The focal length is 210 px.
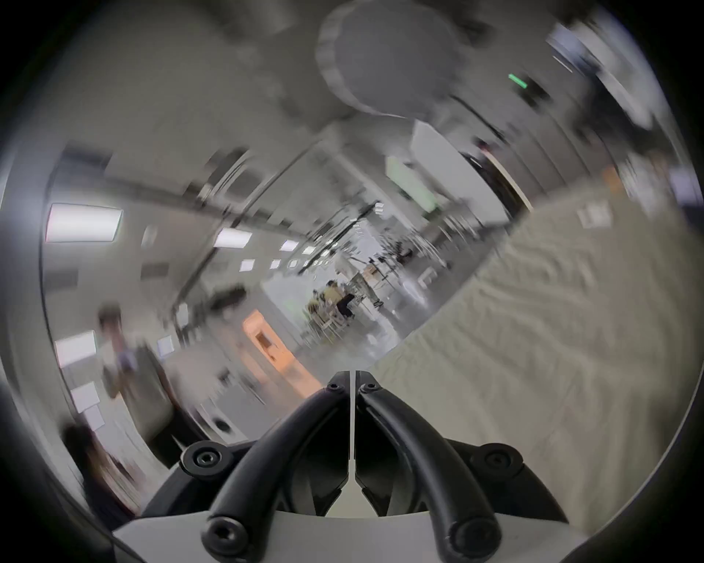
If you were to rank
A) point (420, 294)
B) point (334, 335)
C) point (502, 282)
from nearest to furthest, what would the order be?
point (502, 282)
point (420, 294)
point (334, 335)

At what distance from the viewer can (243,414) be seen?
1.948 metres

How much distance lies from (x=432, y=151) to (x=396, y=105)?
207.1 cm

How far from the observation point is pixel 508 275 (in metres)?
0.660

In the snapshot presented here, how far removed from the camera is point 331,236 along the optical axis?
763.4 cm

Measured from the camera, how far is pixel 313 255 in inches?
303.25

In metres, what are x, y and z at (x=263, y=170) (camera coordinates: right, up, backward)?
(-1.536, 1.933, -3.066)

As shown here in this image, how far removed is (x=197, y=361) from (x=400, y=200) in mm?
8372

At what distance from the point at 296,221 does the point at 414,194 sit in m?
5.169

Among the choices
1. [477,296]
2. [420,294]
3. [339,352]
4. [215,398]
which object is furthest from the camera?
[339,352]

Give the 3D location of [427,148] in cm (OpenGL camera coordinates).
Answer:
(115.3, 204.8, -264.7)

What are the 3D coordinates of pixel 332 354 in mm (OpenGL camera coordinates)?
(-406, -1443, -3978)

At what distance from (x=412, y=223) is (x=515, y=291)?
5466mm

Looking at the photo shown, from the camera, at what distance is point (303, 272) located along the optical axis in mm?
7704

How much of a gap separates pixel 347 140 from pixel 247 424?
7.290 meters

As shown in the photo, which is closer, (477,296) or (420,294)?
(477,296)

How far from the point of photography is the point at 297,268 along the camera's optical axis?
7.734 meters

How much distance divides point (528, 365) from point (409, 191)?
4.693 m

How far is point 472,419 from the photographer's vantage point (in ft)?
1.055

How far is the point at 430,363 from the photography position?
2.064ft

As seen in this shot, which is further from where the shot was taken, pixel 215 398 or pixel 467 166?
pixel 467 166

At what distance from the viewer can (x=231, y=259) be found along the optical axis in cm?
689.2

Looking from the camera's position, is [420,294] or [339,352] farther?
[339,352]
